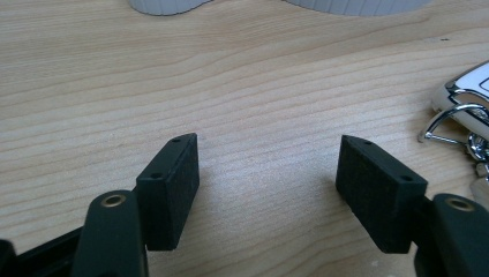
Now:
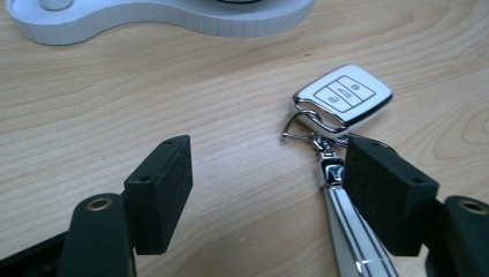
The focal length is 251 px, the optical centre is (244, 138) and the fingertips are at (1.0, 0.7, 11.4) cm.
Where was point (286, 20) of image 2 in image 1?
out of view
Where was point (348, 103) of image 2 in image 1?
out of view
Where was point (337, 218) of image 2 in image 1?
out of view
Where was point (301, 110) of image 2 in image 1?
[460, 104]
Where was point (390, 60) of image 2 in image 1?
out of view
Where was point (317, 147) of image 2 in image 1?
[476, 156]
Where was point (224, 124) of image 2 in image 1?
[342, 113]
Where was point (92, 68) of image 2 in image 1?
[193, 40]
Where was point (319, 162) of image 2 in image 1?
[479, 176]
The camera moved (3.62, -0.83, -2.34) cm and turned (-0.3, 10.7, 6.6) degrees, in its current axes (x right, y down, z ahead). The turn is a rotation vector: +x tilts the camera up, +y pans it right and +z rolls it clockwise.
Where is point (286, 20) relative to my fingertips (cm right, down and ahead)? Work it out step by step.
Match in image 1: out of view, so can't triangulate
Estimated depth ≈ 20.3 cm
Right of the camera = (x − centre x) × depth ÷ focal length = (286 − 244) × 20.3 ÷ 251 = 3.4 cm
Down from the camera = (y − centre y) × depth ÷ focal length = (20 − 138) × 20.3 ÷ 251 = -9.5 cm
From the fingertips = (right, down, depth) − fingertips = (3.4, -9.5, 20.3) − (1.0, 0.7, 11.4) = (2.4, -10.2, 8.9) cm
Would the fingertips close on that exact spot? no
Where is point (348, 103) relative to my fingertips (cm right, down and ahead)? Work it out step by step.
Match in image 1: out of view, so can't triangulate
Estimated depth ≈ 14.9 cm
Right of the camera = (x − centre x) × depth ÷ focal length = (348 − 244) × 14.9 ÷ 251 = 6.2 cm
Down from the camera = (y − centre y) × depth ÷ focal length = (103 − 138) × 14.9 ÷ 251 = -2.1 cm
From the fingertips = (right, down, depth) − fingertips = (6.2, -2.1, 14.9) − (1.0, 0.7, 11.4) = (5.2, -2.8, 3.5) cm
Would the fingertips close on that exact spot? no
